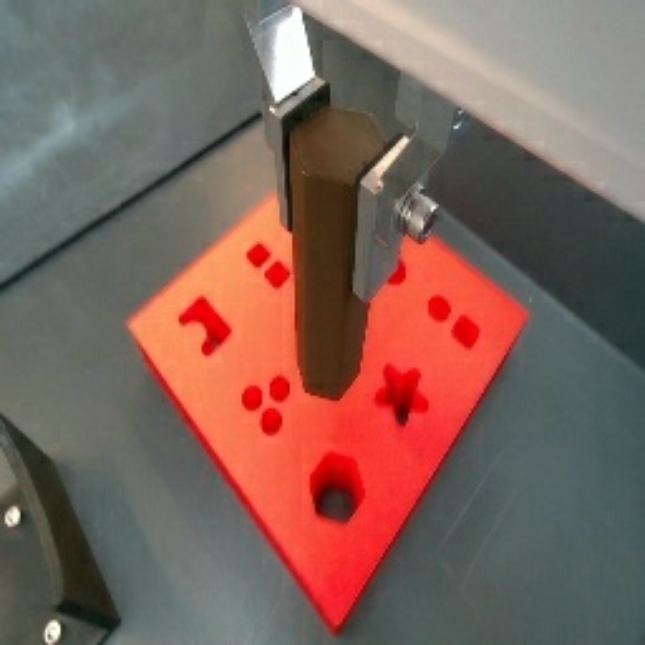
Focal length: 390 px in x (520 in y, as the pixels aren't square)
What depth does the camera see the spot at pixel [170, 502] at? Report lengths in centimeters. 29.7 cm
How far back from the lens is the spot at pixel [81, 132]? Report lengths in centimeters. 42.2 cm
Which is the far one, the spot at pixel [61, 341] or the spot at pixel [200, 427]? the spot at pixel [61, 341]
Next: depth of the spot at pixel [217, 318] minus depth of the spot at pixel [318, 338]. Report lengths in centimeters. 14.6 cm
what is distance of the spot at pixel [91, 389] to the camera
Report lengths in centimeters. 34.0 cm
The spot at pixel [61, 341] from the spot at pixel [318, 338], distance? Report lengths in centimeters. 30.9 cm
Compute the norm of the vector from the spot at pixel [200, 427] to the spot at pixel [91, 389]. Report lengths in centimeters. 13.5 cm
